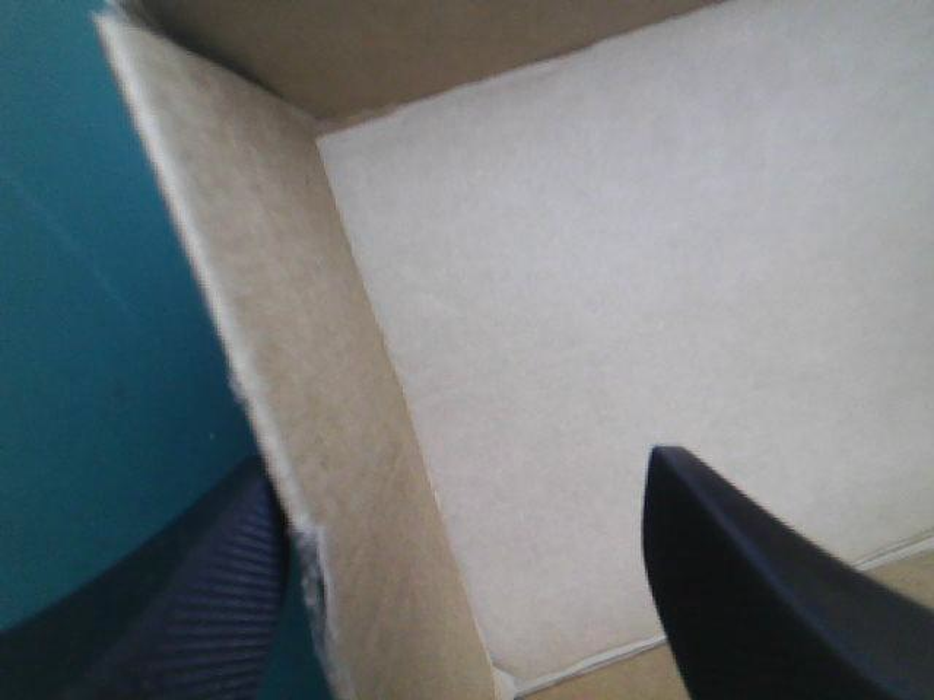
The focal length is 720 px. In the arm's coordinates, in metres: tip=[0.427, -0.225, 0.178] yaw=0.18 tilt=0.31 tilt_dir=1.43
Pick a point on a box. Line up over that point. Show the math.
Box: pixel (511, 247)
Spot straight below the gripper: (432, 394)
Error right in the image ≈ 0.025 m
Error up in the image ≈ 0.045 m
Image right, in the arm's axes = (cos(yaw), sin(yaw)) = (cos(0.18), sin(0.18)) = (0.984, 0.179)
Image up, in the arm's axes = (-sin(yaw), cos(yaw)) = (-0.179, 0.984)
Move = error right × image right + error up × image up = 0.025 × (0.984, 0.179) + 0.045 × (-0.179, 0.984) = (0.017, 0.049) m
Target = tip + move = (0.427, -0.225) + (0.017, 0.049) = (0.444, -0.176) m
Length of the move = √(0.017² + 0.049²) = 0.052 m
Lined up before moving (within 0.02 m)? 0.052 ≥ 0.02, so no
